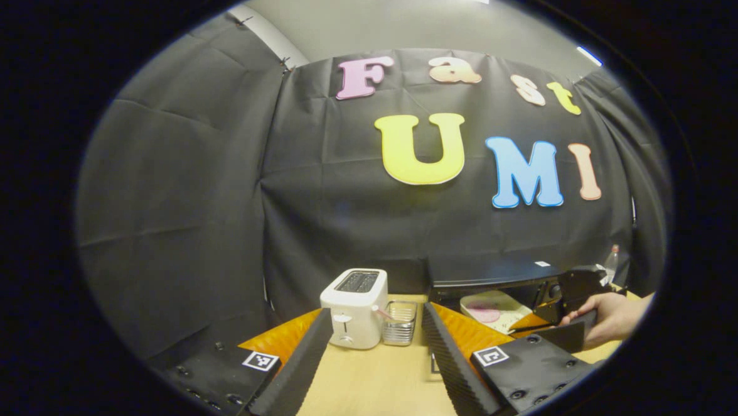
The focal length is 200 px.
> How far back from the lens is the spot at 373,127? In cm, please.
76.2 centimetres from the camera.
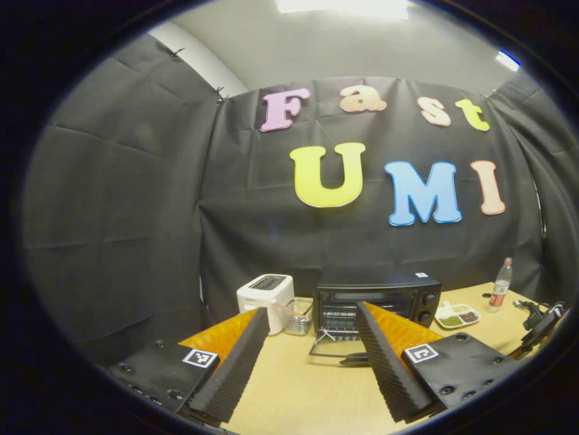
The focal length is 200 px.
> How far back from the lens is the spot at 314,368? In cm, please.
32.4 centimetres from the camera.
